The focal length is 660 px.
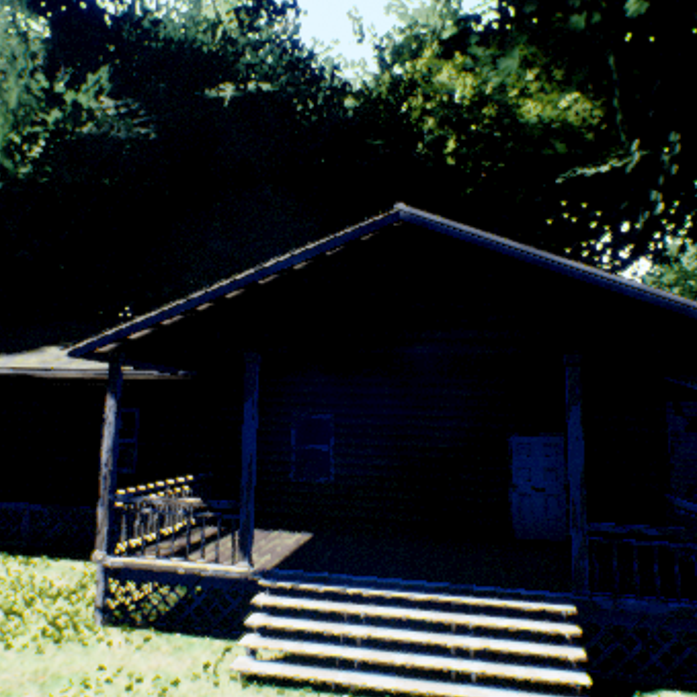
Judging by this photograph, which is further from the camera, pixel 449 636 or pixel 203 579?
pixel 203 579

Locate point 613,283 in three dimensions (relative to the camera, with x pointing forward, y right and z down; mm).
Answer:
(9572, 3702, -944)

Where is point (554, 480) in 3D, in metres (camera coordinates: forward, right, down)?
(14.74, 4.36, 2.80)

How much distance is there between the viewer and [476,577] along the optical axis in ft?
36.0

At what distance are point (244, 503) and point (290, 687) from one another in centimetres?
283

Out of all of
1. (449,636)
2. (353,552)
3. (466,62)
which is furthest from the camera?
(466,62)

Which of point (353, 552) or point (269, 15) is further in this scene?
point (269, 15)

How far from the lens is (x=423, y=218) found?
1009 cm

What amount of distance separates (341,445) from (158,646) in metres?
6.53

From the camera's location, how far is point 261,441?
51.7 feet

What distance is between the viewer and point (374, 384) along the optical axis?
1550 cm

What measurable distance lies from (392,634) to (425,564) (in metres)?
2.62

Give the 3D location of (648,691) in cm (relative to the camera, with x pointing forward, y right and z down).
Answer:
(927, 390, 449)

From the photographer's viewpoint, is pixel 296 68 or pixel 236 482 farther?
pixel 296 68

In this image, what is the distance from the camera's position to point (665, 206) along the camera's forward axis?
85.9ft

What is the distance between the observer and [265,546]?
12729 mm

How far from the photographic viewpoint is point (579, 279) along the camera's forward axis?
967 centimetres

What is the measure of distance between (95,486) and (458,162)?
1757cm

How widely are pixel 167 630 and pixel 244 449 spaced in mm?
3146

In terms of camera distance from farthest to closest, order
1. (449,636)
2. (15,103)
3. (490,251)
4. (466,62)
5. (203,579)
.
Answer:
(466,62) → (15,103) → (203,579) → (490,251) → (449,636)

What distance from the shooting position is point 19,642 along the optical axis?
9.78 m

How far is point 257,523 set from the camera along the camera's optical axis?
50.2 ft

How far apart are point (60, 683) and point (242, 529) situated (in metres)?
3.26
